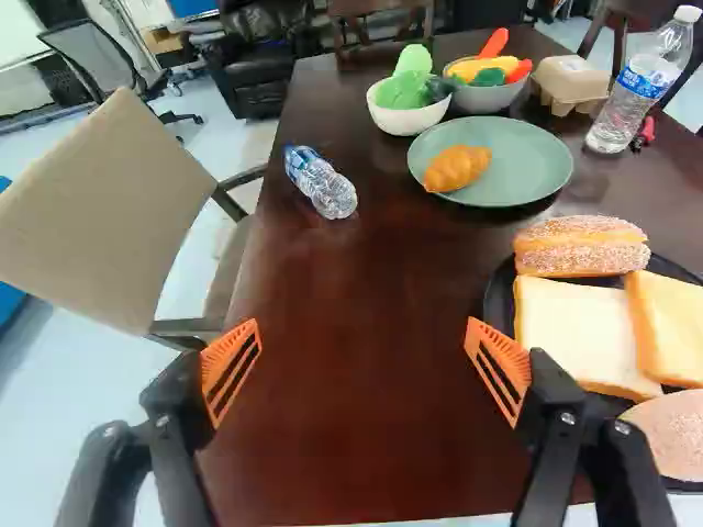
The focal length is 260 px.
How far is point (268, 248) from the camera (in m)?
0.382
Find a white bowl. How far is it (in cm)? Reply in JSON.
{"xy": [413, 121], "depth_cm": 48.4}
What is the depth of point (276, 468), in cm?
22.8
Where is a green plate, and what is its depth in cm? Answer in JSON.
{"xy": [531, 165], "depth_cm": 42.5}
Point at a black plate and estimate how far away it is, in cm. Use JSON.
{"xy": [499, 304], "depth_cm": 29.1}
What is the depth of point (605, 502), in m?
0.088
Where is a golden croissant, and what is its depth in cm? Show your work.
Pixel: (457, 165)
Edges: (458, 145), (458, 188)
Apparent span = 188 − 145 = 43 px
Actual span ≈ 6.5 cm
Distance from the camera = focal length × actual span / apparent span = 260 × 6.5 / 43 = 39.3 cm
